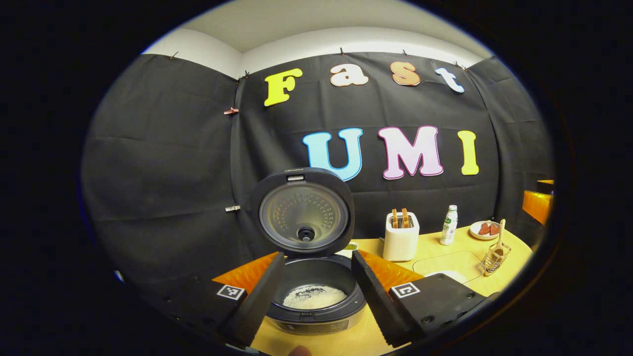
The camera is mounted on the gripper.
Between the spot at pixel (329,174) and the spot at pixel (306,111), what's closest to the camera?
spot at pixel (329,174)

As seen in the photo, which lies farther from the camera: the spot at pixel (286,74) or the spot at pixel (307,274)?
spot at pixel (286,74)

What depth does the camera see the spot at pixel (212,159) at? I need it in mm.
794

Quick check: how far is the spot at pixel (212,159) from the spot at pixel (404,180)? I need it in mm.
1091

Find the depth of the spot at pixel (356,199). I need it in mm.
818

